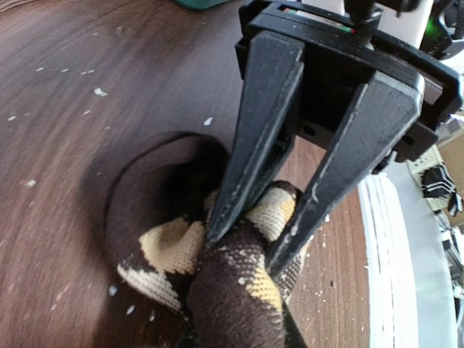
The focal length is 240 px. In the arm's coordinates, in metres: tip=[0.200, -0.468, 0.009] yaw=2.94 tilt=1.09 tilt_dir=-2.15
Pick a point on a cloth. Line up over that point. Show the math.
Cloth: at (220, 288)
Going straight down, the gripper lands at: (224, 306)
Offset right in the picture ≈ -0.025 m
Offset up in the picture ≈ 0.004 m
Picture right, in the arm's axes = (cos(yaw), sin(yaw)) = (cos(2.94), sin(2.94)) = (-0.980, 0.200)
Picture up, in the arm's axes = (-sin(yaw), cos(yaw)) = (-0.200, -0.980)
Move = offset right × picture right + offset up × picture up = -0.025 × (-0.980, 0.200) + 0.004 × (-0.200, -0.980) = (0.024, -0.009) m
New position = tip + move = (0.200, -0.468) + (0.024, -0.009) = (0.224, -0.477) m
Distance to move = √(0.024² + (-0.009)²) = 0.026 m
Already lined up (within 0.02 m)? 0.026 ≥ 0.02, so no
